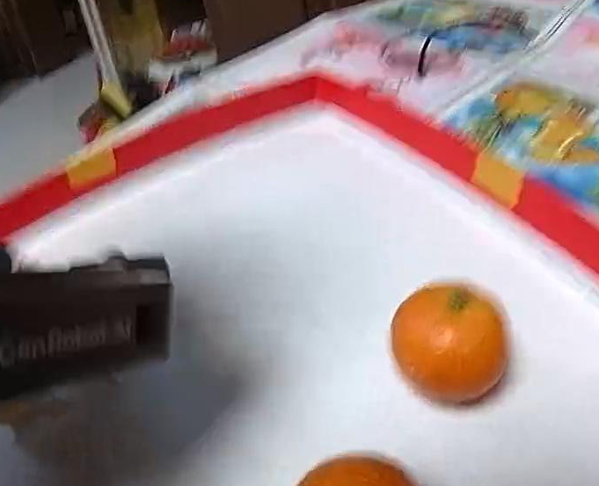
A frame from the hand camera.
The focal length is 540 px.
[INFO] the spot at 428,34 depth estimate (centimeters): 39.7
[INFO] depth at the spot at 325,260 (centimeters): 20.6
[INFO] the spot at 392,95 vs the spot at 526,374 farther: spot at 392,95
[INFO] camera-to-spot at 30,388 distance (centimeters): 8.7
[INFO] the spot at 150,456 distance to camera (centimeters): 14.9
